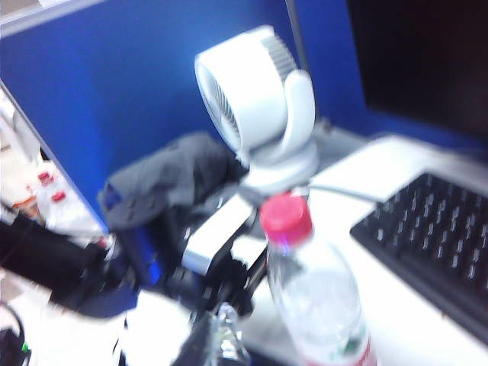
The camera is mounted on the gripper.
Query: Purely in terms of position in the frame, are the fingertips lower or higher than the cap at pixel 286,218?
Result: lower
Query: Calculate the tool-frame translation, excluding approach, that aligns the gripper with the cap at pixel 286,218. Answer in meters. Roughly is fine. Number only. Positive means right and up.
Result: (0.03, -0.04)
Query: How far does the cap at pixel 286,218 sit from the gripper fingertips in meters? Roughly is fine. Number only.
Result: 0.11
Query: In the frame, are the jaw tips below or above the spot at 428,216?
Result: below
